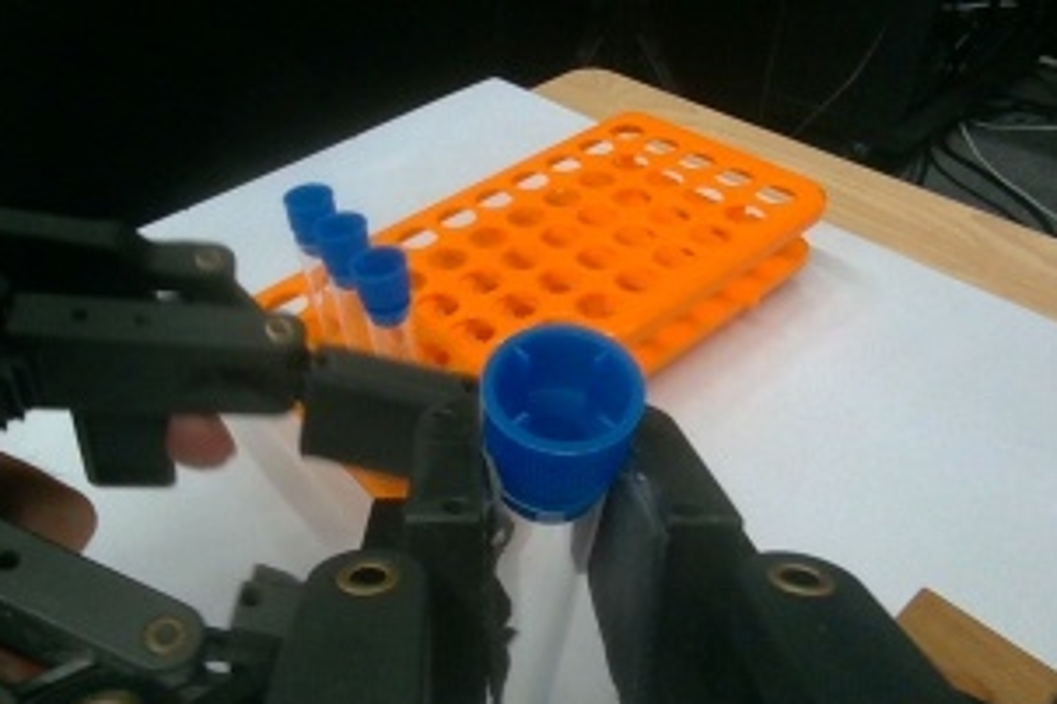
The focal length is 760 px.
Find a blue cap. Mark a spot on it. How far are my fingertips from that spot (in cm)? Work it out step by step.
Where the fingertips would meet: pixel (524, 464), depth ≈ 11.2 cm
Blue cap: pixel (379, 267), depth ≈ 21.2 cm
Ahead = object depth - fingertip depth = 21.2 - 11.2 = 10.0 cm
Right of the fingertips ≈ -3.2 cm
Down from the fingertips ≈ -4.9 cm
Distance = √(ahead² + right² + down²) = √(10.0² + (-3.2)² + (-4.9)²) = 11.6 cm
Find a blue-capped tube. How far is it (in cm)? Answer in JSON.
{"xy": [565, 464], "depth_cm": 7.7}
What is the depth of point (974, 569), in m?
0.26
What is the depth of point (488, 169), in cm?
47.2
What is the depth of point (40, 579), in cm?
10.0
